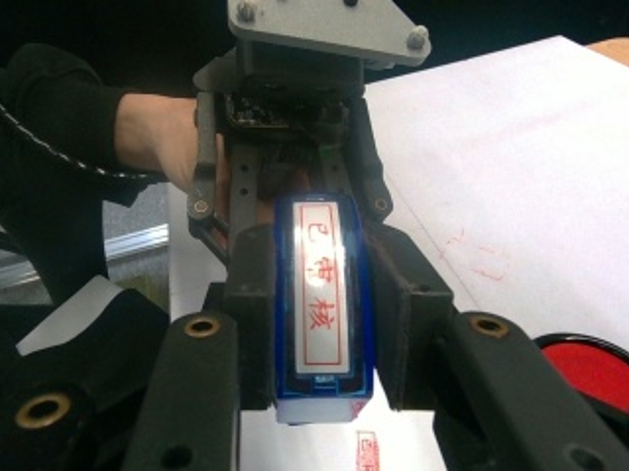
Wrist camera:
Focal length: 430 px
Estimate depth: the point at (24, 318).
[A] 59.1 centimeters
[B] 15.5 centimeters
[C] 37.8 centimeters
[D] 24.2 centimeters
C

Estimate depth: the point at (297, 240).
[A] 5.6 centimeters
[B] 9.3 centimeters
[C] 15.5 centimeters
B

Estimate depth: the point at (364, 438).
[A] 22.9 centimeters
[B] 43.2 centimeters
A

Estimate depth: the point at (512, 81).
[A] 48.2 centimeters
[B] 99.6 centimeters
A

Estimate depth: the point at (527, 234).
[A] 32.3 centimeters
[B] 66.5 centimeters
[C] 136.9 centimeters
A

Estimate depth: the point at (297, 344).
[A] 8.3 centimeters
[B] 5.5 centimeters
A

